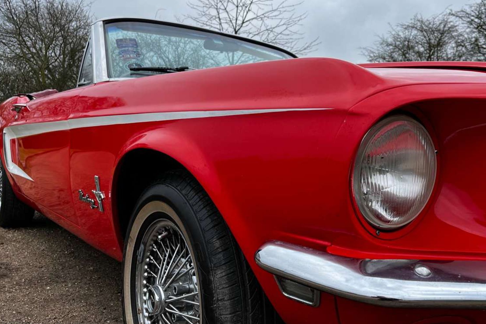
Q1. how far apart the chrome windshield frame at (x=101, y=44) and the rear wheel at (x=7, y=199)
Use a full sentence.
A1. The chrome windshield frame at (x=101, y=44) and the rear wheel at (x=7, y=199) sit about 1.98 metres from each other.

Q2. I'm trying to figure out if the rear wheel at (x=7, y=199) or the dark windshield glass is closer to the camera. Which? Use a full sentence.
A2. Checking the rear wheel at (x=7, y=199) against the dark windshield glass, the one with less depth is the dark windshield glass.

